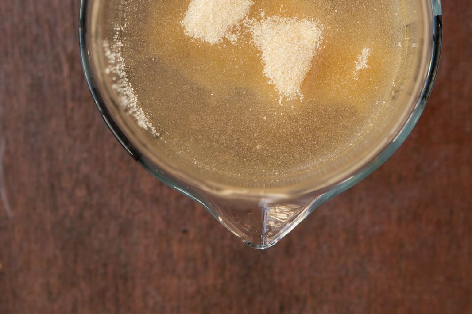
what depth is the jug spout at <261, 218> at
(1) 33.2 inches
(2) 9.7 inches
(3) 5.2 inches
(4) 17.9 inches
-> 2
